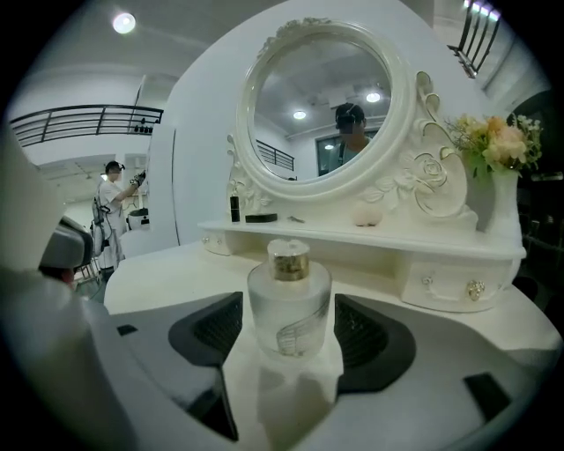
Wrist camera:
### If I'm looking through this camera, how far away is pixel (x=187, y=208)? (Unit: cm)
About 109.6 cm.

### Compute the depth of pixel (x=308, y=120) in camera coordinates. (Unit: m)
About 2.243 m.

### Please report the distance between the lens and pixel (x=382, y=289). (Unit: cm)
About 17.2 cm.

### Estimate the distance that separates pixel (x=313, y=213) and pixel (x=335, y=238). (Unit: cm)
About 13.5 cm.

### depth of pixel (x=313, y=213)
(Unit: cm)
About 29.9 cm.

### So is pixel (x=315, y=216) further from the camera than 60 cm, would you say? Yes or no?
No.

